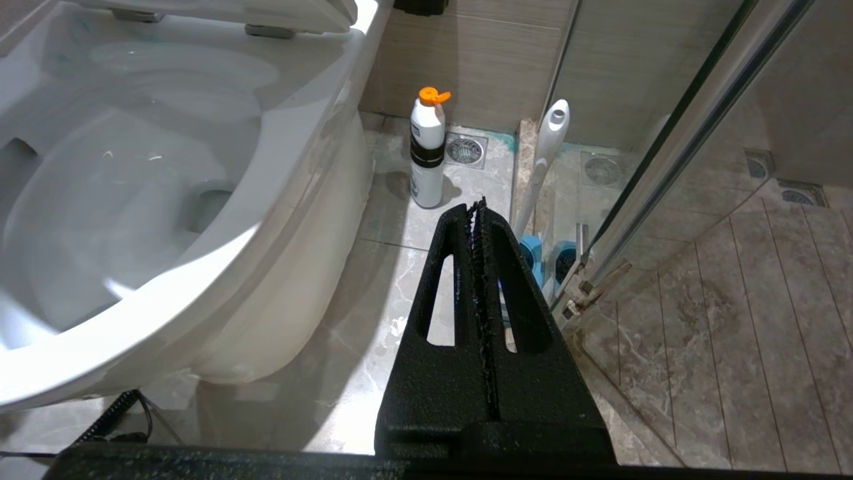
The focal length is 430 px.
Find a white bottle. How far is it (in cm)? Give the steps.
Position in the image: (428, 112)
Edges: (410, 146), (444, 148)
Apparent size = √((444 − 410)² + (148 − 146)²) = 34 px
Real size ≈ 6.1 cm
Depth = focal length × real size ÷ apparent size = 430 × 6.1 ÷ 34 = 77.1 cm
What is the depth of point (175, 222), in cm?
61.0
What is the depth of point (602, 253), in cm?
40.1
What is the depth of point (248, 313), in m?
0.522
